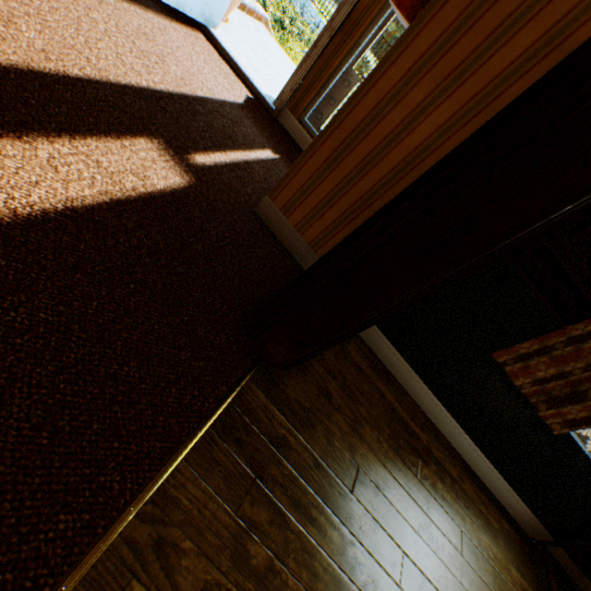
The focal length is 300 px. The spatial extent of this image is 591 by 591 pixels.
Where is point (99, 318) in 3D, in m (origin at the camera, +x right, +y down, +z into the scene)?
(-0.78, 0.09, 1.18)

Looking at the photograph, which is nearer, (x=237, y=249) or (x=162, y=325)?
(x=162, y=325)

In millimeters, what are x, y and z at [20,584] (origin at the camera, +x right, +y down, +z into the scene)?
(-700, 735, 753)

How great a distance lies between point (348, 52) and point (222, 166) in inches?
78.0

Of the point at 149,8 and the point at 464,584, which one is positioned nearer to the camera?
the point at 464,584

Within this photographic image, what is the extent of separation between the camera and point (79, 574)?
2.69 feet

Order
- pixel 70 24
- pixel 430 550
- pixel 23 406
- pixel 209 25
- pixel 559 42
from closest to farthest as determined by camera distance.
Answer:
pixel 23 406 < pixel 559 42 < pixel 430 550 < pixel 70 24 < pixel 209 25

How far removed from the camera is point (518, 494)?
240cm

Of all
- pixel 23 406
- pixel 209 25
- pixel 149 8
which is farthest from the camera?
pixel 209 25

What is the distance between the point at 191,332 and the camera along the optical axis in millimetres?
1414

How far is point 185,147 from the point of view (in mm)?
2102

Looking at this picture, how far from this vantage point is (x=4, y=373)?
36.4 inches

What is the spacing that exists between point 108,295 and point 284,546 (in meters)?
1.27

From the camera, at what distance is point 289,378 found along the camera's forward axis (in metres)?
1.67

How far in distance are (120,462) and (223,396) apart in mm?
454

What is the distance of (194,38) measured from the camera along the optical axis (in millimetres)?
3148

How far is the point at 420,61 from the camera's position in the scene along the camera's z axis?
150 centimetres

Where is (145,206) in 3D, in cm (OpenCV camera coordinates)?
(-82, -49, 161)

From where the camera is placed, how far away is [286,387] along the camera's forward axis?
162cm

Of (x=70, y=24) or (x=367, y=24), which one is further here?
(x=367, y=24)

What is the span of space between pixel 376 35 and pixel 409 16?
1.69 m

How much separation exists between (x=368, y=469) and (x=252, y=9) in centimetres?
685

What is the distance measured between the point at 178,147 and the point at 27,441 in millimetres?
1876
